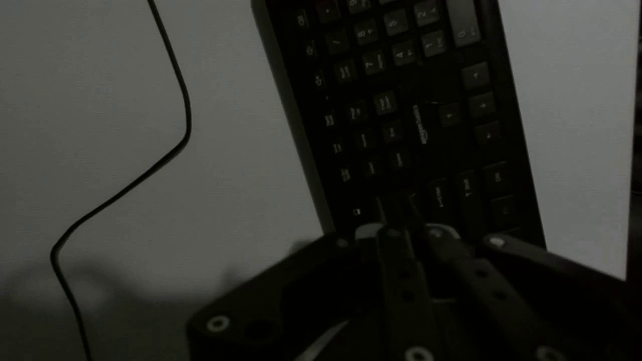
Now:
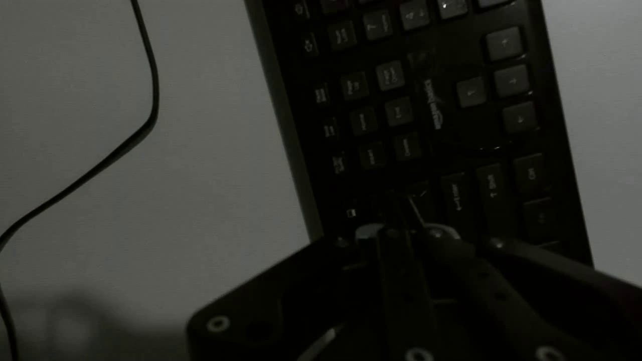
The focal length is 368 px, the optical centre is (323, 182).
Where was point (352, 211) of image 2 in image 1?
[357, 210]
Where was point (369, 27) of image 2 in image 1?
[367, 64]
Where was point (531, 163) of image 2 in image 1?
[497, 169]
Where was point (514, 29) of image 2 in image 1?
[484, 64]
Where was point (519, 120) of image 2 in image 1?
[488, 136]
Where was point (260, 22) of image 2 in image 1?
[275, 57]
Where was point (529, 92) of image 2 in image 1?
[496, 114]
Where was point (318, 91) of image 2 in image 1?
[327, 117]
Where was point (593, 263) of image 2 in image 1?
[546, 245]
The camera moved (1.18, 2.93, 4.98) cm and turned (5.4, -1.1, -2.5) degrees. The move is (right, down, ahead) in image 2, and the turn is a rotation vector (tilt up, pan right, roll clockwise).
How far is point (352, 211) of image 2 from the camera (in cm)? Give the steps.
Same point in image 1: (357, 210)
Lens distortion: small
With the camera's turn undone = (357, 210) rotated by (-5.4, 1.1, 2.5) degrees = (363, 247)
Disparity in y = 247 - 211 = 36 px
Pixels from centre = 247 - 182 = 65 px
Depth = (focal length * move down - pixels from centre * move ahead) / disparity = (368 * 2.93 - 65 * 4.98) / 36 = (1078.24 - 323.7) / 36 = 754.54 / 36 = 21.0 cm
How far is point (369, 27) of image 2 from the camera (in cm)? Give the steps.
Same point in image 1: (367, 64)
Lens distortion: small
With the camera's turn undone = (367, 64) rotated by (-5.4, 1.1, 2.5) degrees = (377, 103)
Disparity in y = 103 - 27 = 76 px
Pixels from centre = 103 - 182 = -79 px
Depth = (focal length * move down - pixels from centre * move ahead) / disparity = (368 * 2.93 - (-79) * 4.98) / 76 = (1078.24 - (-393.42)) / 76 = 1471.66 / 76 = 19.4 cm
